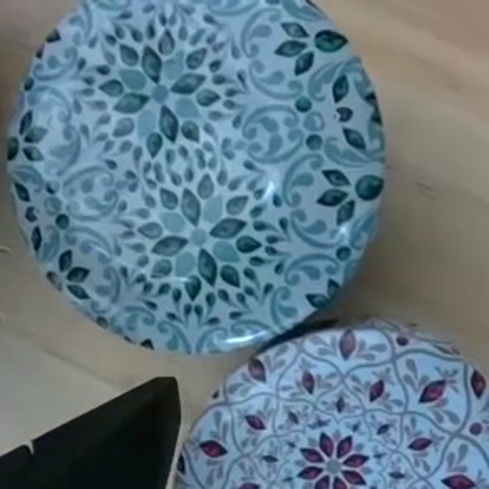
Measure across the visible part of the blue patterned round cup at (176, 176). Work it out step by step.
Physical span ≈ 5.9 cm
Endpoints: (12, 176), (382, 176)
Span in the image = 382 - 12 = 370 px
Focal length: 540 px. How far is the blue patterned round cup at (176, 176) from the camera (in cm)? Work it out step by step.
Depth = focal length * physical span / span in the image = 540 * 5.9 / 370 = 8.6 cm
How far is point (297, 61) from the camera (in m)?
0.08
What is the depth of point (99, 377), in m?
0.12
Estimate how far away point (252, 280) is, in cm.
8.5
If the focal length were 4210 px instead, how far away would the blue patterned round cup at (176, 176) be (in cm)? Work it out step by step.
Depth = focal length * physical span / span in the image = 4210 * 5.9 / 370 = 67.1 cm
